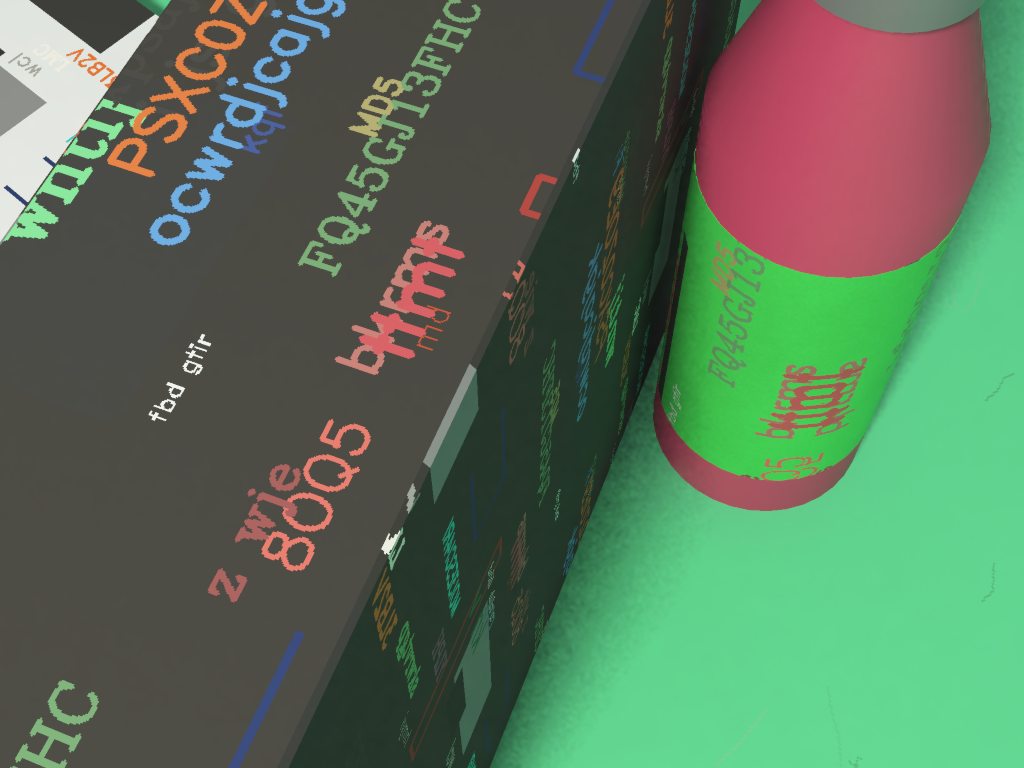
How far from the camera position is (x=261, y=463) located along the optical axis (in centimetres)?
15.2

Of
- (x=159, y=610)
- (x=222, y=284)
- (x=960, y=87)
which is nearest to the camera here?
(x=159, y=610)

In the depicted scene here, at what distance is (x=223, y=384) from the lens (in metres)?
0.16

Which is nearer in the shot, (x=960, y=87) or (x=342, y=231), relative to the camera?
(x=342, y=231)

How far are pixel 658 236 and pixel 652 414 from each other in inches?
2.62

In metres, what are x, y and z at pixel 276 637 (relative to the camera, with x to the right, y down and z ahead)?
(-0.023, 0.025, 0.142)

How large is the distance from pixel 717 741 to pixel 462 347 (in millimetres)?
158

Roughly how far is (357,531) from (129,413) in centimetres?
2.9

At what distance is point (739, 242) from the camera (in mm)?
242

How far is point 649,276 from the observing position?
10.93 inches

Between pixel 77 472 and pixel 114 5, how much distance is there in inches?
10.21

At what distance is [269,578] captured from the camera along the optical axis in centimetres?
14.5

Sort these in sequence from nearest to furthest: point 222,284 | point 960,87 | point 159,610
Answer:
point 159,610, point 222,284, point 960,87

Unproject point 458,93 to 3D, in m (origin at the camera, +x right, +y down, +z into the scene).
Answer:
(-0.007, -0.036, 0.178)

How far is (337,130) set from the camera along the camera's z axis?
175 mm

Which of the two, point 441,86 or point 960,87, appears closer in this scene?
point 441,86

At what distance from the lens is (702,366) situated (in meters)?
0.28

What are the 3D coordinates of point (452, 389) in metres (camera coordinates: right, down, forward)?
(-0.006, 0.001, 0.156)

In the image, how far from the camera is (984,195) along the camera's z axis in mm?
359

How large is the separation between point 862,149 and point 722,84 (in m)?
0.03

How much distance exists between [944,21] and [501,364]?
8.4cm

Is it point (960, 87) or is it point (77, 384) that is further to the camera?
point (960, 87)

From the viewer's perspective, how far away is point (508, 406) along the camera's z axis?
0.18 metres
